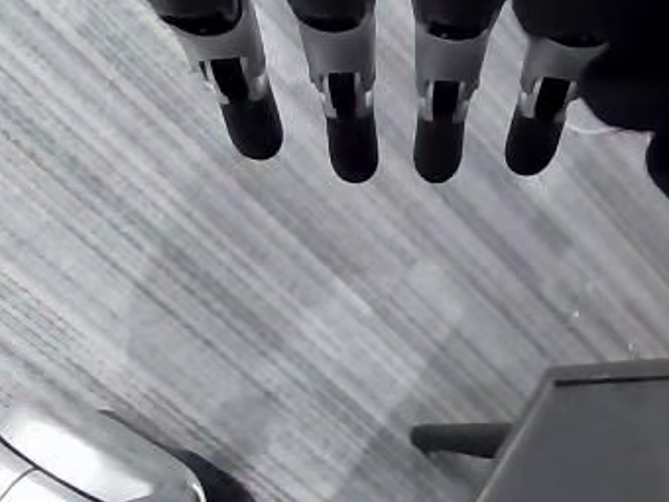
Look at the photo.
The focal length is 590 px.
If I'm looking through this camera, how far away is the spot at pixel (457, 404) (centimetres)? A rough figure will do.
Around 67 centimetres.
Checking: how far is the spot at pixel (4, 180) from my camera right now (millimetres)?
Around 603 millimetres.
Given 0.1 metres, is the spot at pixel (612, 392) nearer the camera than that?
No.
